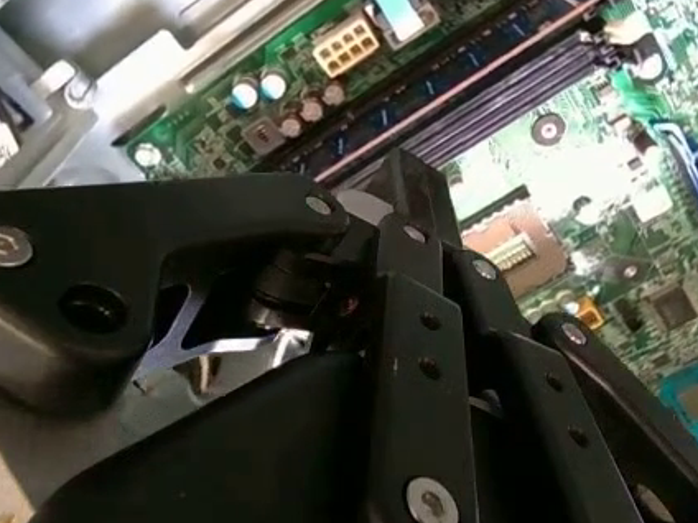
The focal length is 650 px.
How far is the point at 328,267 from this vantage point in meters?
0.11

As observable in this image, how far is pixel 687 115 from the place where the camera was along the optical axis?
221mm

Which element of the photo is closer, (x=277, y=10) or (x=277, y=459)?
(x=277, y=459)

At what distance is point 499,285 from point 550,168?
12.2cm

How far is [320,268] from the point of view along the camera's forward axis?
0.365ft

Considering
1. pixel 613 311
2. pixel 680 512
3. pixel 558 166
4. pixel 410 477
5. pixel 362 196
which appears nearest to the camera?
pixel 410 477

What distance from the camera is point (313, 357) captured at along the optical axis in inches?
3.43

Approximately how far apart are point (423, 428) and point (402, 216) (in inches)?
2.55

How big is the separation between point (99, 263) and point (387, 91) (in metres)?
0.14

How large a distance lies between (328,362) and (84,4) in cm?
17.7

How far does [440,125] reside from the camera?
21.5 cm

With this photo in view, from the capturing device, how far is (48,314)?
6.7 centimetres

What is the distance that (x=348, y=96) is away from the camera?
21.0cm

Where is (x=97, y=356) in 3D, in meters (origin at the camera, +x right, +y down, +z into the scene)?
(-0.025, 0.009, 0.067)

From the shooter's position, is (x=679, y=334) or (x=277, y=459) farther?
(x=679, y=334)

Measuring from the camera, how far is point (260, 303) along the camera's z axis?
110mm

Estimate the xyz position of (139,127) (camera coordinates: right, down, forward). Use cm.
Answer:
(-7.2, -4.6, 22.4)

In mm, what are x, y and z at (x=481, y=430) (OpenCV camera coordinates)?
(18, 22, 88)

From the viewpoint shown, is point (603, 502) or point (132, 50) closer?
point (603, 502)

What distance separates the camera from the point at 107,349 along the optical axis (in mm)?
68

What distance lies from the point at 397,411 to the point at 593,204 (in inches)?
7.57

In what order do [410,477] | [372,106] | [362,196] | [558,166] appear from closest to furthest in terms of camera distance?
1. [410,477]
2. [362,196]
3. [372,106]
4. [558,166]

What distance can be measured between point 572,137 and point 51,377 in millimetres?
199
